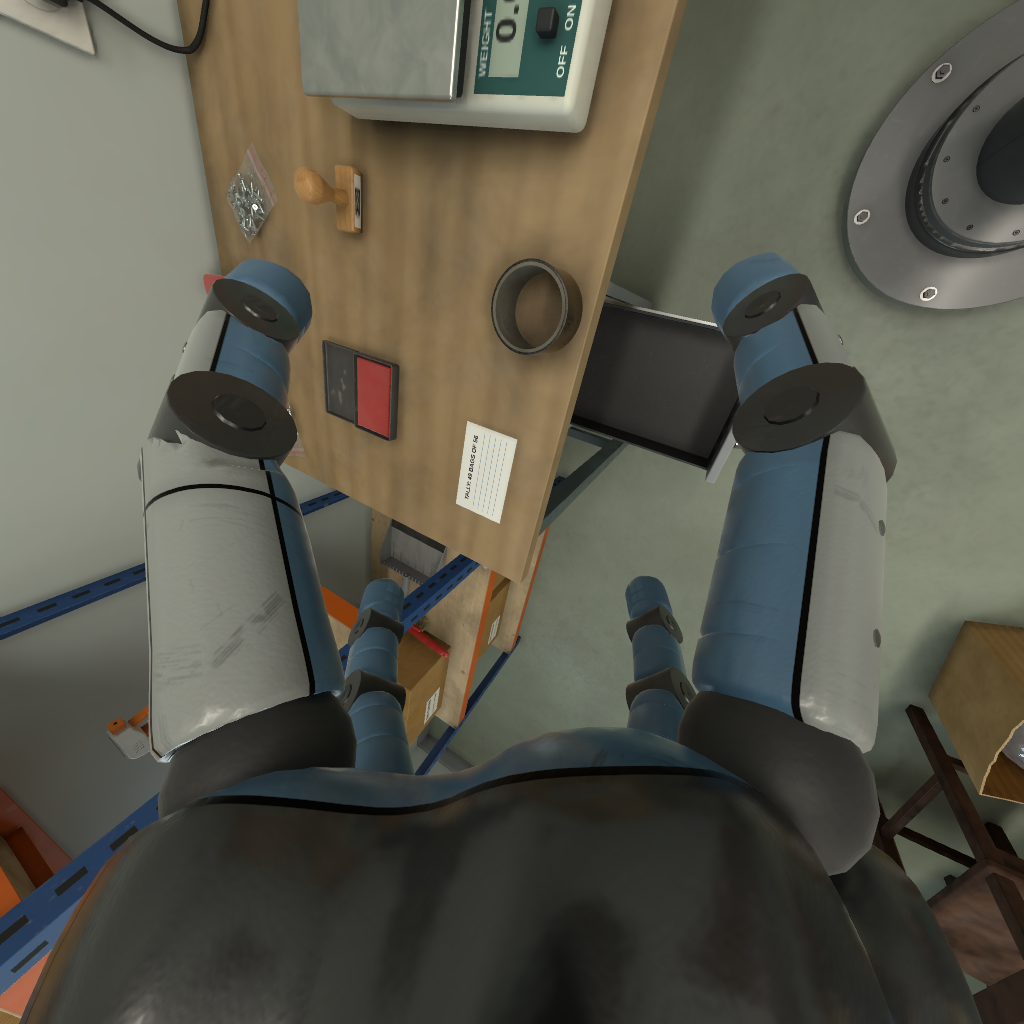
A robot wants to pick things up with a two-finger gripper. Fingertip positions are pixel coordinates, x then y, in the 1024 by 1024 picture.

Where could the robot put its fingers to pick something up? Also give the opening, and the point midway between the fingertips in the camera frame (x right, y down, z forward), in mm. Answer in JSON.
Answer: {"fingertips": [[544, 285], [550, 250]], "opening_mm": 30, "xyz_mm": [35, -241, 372]}

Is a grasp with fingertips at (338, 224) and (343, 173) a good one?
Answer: No

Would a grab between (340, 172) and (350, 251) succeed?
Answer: No

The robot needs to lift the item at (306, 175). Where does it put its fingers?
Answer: [[318, 227], [330, 152]]

